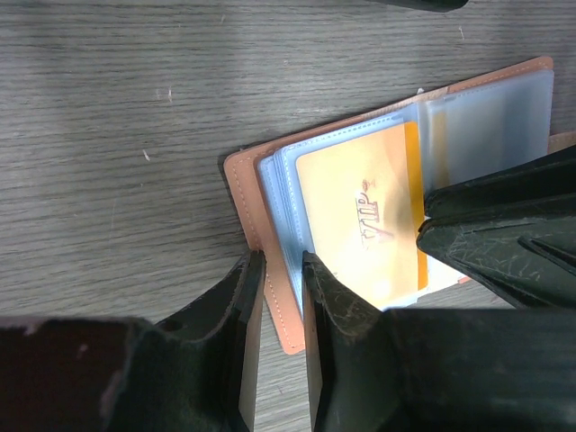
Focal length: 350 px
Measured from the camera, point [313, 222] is 15 centimetres away.
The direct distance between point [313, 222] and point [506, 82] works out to 11 centimetres.
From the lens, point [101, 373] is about 3 centimetres away.
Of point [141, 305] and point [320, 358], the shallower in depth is point [320, 358].
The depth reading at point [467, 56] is 15 centimetres.
